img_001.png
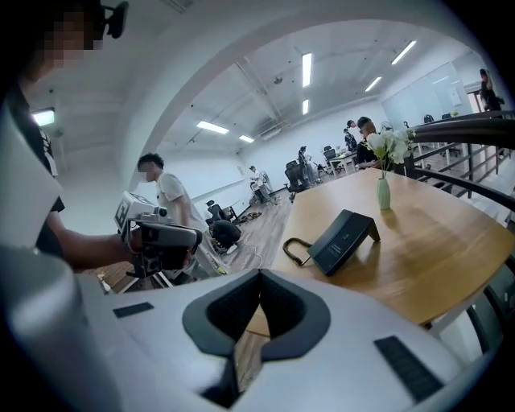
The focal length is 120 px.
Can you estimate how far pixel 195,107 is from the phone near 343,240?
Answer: 3.40 m
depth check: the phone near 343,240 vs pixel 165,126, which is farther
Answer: pixel 165,126
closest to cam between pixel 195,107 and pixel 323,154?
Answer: pixel 195,107
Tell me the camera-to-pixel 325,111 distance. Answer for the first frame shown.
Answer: 3.91 m
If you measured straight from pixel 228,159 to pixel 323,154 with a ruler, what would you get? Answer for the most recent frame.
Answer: 3.95 m
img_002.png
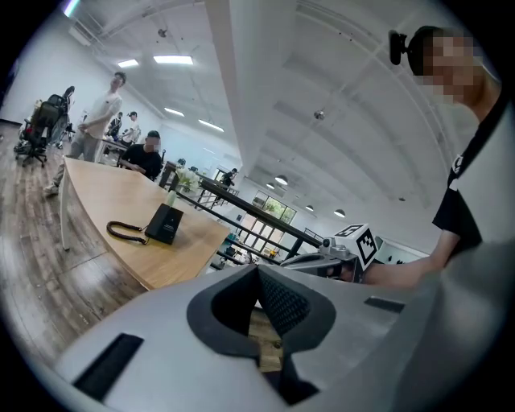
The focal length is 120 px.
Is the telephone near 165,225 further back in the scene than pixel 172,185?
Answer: no
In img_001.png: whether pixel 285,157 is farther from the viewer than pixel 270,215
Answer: yes
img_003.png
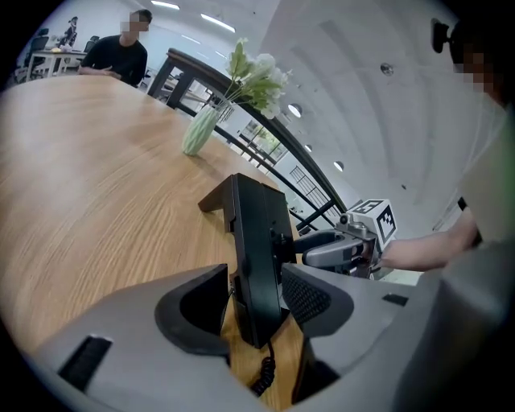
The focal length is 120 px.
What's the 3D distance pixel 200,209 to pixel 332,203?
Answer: 1.18 m
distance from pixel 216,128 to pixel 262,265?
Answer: 0.68 m
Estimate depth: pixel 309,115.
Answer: 3.95 m
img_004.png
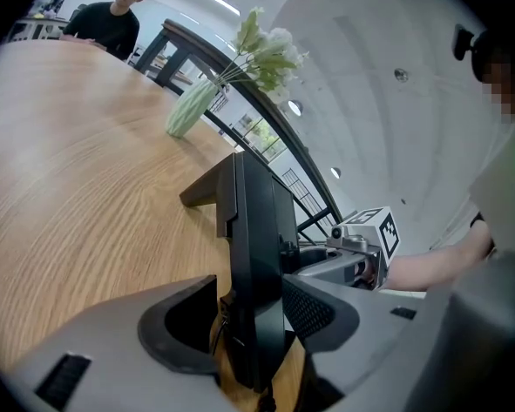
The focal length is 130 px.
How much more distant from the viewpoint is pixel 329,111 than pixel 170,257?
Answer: 3.37 m
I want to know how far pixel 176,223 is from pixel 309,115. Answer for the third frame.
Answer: 5.71 m
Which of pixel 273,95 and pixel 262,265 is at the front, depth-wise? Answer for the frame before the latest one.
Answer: pixel 262,265
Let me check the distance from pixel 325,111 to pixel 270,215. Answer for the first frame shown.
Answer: 4.91 m
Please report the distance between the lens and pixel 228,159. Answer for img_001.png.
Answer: 4.98 m
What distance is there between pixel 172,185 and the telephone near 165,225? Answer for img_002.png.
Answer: 0.82 m
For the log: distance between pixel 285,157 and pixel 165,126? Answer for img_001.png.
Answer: 4.70 m
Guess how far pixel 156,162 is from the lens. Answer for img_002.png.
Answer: 1.45 m
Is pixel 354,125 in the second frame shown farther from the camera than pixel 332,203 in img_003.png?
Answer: yes
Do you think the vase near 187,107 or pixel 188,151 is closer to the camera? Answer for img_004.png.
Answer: the vase near 187,107
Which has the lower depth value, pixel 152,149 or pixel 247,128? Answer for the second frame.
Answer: pixel 152,149
